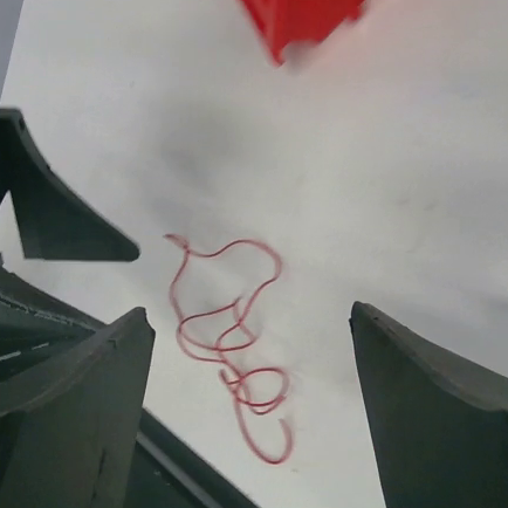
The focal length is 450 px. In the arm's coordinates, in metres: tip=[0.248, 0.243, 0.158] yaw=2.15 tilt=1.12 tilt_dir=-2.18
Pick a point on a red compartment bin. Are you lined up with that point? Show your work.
Red compartment bin: at (294, 7)
Going straight down, the gripper lands at: (411, 310)
Gap right in the image: about -0.046 m
Gap up in the image: about 0.184 m
Image right, in the arm's axes = (cos(yaw), sin(yaw)) = (cos(2.15), sin(2.15)) = (-0.547, 0.837)
Image up, in the arm's axes = (-sin(yaw), cos(yaw)) = (-0.837, -0.547)
Move = gap right * image right + gap up * image up = -0.046 * (-0.547, 0.837) + 0.184 * (-0.837, -0.547) = (-0.129, -0.139) m
Target = tip + move = (0.248, 0.243) + (-0.129, -0.139) = (0.119, 0.104) m
Length of the move = sqrt((-0.129)^2 + (-0.139)^2) = 0.190 m
Lined up (within 0.02 m)? 0.190 >= 0.02, so no
